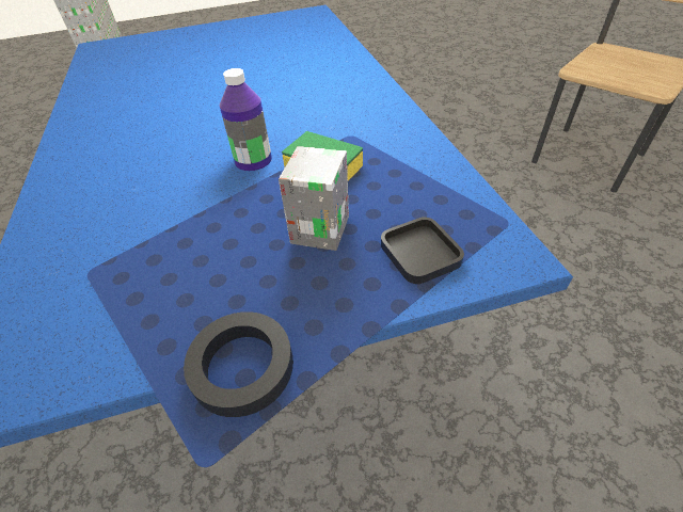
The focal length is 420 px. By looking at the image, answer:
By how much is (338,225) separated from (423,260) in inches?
4.78

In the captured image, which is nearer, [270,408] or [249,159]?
[270,408]

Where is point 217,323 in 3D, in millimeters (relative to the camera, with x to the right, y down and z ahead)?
(-142, 77, 473)

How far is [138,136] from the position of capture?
0.817m

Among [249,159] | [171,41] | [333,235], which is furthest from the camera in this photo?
[171,41]

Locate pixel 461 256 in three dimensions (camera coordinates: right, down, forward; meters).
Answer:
(0.154, 0.001, 0.540)

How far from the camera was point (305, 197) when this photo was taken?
51.9 centimetres

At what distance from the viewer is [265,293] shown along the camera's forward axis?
0.530 meters

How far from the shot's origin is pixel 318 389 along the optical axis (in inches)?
53.70

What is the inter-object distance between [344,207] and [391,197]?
103 millimetres

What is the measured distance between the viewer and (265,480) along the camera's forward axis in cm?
118.3

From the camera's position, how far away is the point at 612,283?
161.6 centimetres

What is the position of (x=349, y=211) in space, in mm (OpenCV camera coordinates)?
(12, -67, 632)

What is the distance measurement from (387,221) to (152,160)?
455mm

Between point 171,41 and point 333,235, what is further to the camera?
point 171,41

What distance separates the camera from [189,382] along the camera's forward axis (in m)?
0.424

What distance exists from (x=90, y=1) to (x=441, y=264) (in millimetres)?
2191

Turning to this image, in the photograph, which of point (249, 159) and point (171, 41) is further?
point (171, 41)

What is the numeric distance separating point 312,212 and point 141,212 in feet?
0.997

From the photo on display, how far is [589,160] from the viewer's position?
215.2 centimetres

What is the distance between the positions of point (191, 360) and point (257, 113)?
1.316 feet

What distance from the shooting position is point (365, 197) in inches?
25.71

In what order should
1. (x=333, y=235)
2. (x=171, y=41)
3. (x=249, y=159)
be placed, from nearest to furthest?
(x=333, y=235) < (x=249, y=159) < (x=171, y=41)
